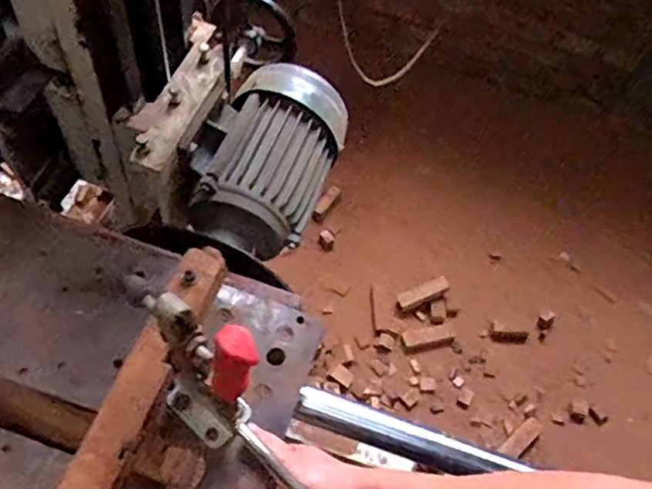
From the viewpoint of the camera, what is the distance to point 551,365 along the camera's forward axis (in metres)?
1.50

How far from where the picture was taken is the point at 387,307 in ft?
5.12

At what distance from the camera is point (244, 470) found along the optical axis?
53.4 centimetres

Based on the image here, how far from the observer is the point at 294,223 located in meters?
0.77

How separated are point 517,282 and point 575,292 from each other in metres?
0.16

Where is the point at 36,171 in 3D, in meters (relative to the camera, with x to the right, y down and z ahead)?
(-0.389, -0.098, 0.802)

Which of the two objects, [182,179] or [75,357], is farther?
[182,179]

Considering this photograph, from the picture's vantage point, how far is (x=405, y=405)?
56.67 inches

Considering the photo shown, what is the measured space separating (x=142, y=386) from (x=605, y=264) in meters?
1.46

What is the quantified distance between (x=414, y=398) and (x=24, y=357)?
1.05m

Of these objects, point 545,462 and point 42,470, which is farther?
point 545,462

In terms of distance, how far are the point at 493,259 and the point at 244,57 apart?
38.74 inches

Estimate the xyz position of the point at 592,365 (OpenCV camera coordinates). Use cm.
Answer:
(66.3, 30.1, 148.5)

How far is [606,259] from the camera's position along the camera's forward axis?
164.6cm

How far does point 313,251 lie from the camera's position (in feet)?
5.40

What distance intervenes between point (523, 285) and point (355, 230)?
0.50 m

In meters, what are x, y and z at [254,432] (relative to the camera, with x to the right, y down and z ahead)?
(-0.063, 0.165, 0.525)

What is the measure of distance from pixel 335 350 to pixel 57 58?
989 millimetres

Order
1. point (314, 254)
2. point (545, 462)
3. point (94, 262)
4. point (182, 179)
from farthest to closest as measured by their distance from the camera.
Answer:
point (314, 254), point (545, 462), point (182, 179), point (94, 262)

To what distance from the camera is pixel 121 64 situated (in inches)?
27.76

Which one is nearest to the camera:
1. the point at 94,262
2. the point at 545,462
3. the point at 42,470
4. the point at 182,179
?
the point at 42,470

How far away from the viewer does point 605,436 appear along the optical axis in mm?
1467

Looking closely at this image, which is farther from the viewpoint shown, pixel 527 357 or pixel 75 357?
pixel 527 357
